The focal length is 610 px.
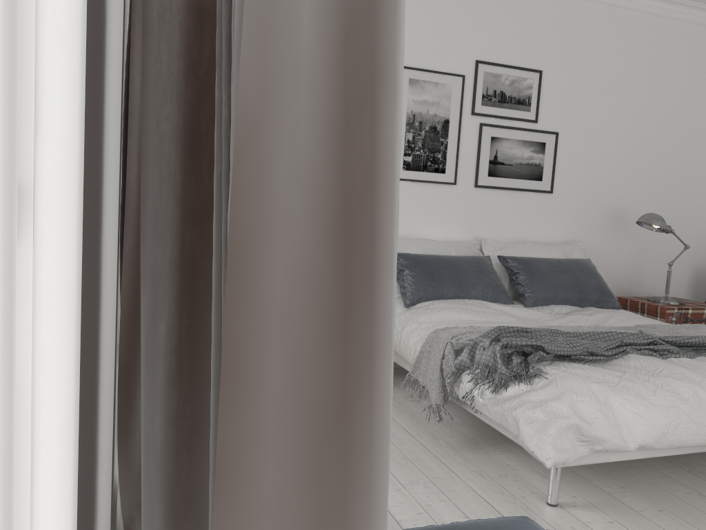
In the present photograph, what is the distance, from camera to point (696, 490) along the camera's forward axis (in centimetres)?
275

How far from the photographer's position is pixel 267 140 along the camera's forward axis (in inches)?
10.1

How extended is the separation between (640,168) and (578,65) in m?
1.07

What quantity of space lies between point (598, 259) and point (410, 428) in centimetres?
276

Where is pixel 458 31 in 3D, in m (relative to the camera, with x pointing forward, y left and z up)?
(4.50, -0.78, 1.72)

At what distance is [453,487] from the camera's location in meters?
2.62

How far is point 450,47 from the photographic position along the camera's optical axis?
450 centimetres

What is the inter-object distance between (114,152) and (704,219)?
5.76 m

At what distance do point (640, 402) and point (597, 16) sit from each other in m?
3.60

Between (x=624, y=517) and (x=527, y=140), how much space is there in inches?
122

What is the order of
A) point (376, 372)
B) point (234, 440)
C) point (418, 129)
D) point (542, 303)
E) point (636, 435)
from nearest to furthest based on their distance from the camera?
point (234, 440) < point (376, 372) < point (636, 435) < point (542, 303) < point (418, 129)

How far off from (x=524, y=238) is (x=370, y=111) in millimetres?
4811

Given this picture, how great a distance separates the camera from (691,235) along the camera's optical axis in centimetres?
551

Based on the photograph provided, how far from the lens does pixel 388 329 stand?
1.03 feet

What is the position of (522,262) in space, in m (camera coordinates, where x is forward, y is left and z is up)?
(4.37, -1.21, 0.02)

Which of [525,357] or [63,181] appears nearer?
[63,181]

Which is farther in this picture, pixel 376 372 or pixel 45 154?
pixel 376 372

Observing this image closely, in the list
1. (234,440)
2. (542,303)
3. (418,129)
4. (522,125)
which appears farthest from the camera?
(522,125)

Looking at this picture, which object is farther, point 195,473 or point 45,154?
point 195,473

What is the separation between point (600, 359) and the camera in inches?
115

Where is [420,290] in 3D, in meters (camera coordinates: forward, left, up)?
(3.89, -0.43, -0.16)

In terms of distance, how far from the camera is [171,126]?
26.0 inches

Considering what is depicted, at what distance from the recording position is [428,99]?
4.48 meters
